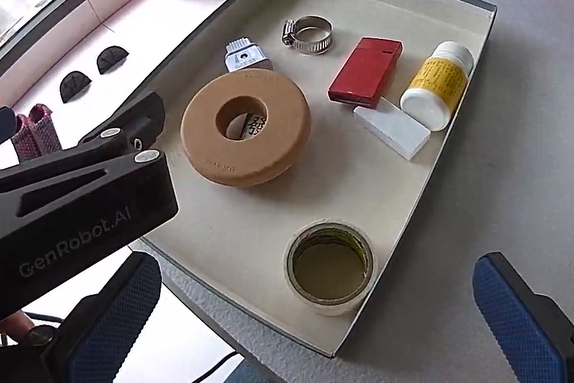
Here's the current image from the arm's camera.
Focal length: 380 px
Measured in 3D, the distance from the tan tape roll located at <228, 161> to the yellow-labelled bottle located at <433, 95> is 13.0 cm.
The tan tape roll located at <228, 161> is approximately 8.1 cm in width.
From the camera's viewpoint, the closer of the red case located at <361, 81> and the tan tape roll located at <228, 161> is the tan tape roll.
